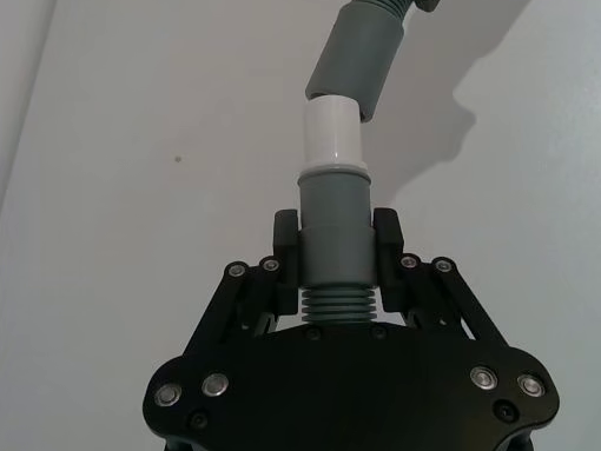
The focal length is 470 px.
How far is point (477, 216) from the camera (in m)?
0.240
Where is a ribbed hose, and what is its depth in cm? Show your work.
Location: (327, 305)
Opposite edges: (303, 304), (374, 304)
Size in the image = 374 - 303 = 71 px
Actual size ≈ 2.1 cm
Distance = focal length * actual size / size in the image = 470 * 2.1 / 71 = 13.9 cm
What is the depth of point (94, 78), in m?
0.347
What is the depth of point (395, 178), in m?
0.257
